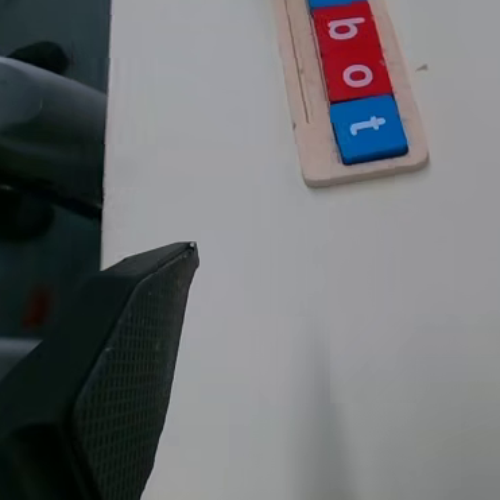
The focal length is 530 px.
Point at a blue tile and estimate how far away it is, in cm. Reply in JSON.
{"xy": [367, 124], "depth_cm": 24.5}
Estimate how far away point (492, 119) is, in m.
0.245
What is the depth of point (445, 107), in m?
0.248
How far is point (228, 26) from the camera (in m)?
0.273
